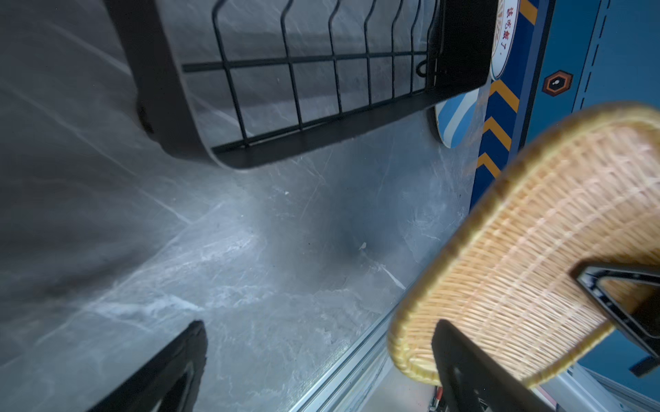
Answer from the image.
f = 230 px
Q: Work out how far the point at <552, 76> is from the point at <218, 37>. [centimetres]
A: 68.0 cm.
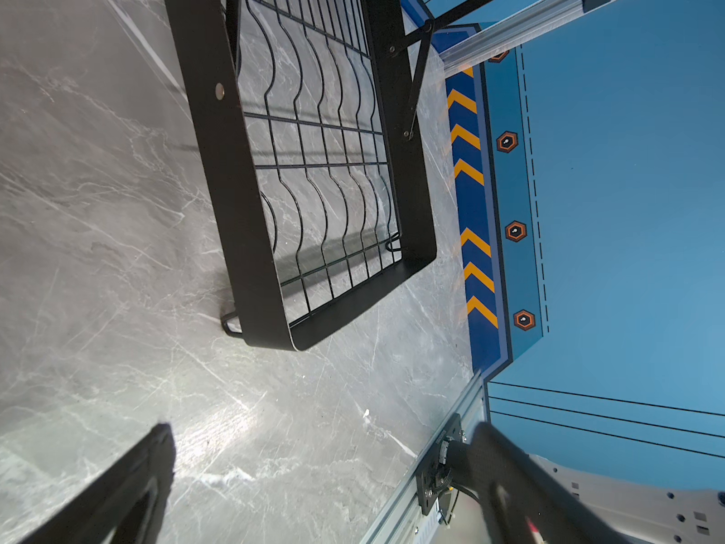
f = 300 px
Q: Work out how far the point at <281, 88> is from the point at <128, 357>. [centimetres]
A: 25.0 cm.
